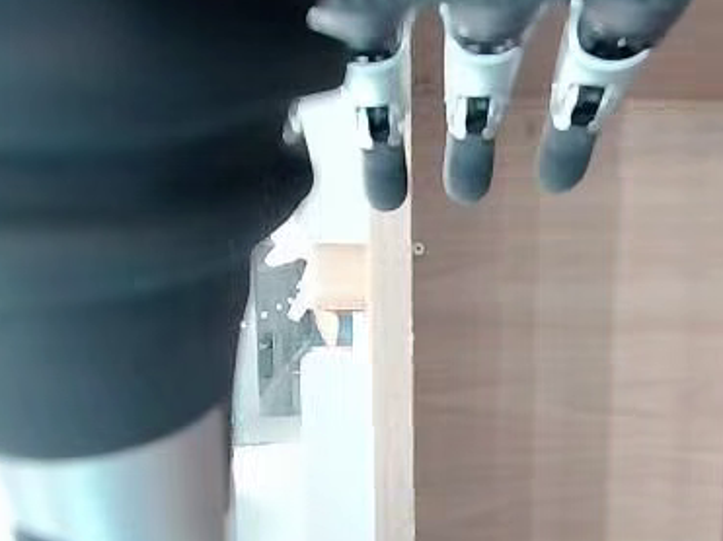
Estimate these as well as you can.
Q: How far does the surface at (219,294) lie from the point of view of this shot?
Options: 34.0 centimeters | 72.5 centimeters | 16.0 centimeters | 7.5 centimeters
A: 7.5 centimeters
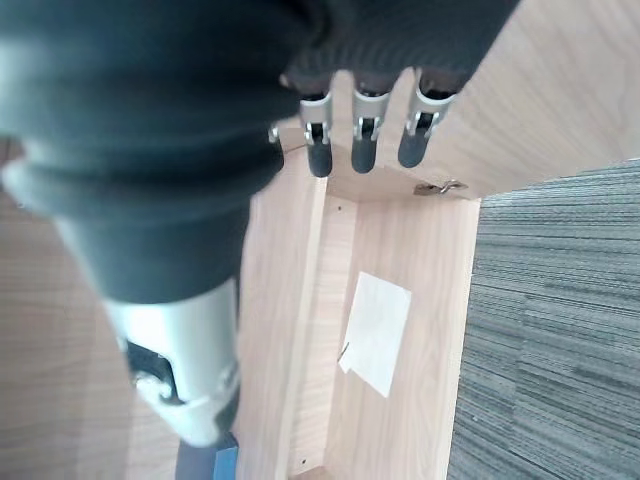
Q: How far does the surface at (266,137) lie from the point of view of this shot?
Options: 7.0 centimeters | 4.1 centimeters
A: 7.0 centimeters
